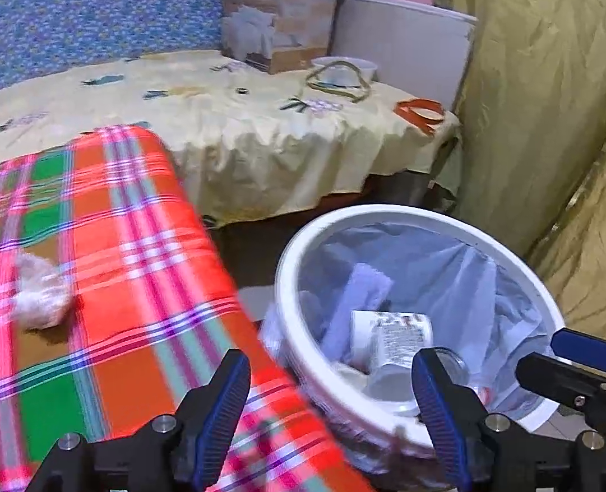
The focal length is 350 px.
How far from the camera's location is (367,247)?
0.329 metres

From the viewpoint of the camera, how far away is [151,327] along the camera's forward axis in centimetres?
18.8

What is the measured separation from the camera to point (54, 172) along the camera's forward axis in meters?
0.308

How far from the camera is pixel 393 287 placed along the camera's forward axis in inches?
13.59

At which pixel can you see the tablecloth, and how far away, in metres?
[125, 265], 0.223 metres

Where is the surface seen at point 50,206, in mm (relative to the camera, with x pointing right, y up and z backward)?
(-242, 41, -262)

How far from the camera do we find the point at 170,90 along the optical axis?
837 mm

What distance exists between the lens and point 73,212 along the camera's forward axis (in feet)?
0.855

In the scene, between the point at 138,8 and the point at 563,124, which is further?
the point at 138,8

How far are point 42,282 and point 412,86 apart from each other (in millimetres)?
1210

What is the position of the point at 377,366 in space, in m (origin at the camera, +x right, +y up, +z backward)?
(0.056, -0.091, -0.246)

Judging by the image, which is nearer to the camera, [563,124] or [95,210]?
[95,210]

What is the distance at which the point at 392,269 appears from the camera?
0.340 metres

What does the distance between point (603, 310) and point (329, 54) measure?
1401mm

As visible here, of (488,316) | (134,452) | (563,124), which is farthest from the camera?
(563,124)

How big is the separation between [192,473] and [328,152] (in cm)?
71.5

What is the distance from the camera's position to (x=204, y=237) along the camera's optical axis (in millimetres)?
269

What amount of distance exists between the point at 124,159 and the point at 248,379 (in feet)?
1.084
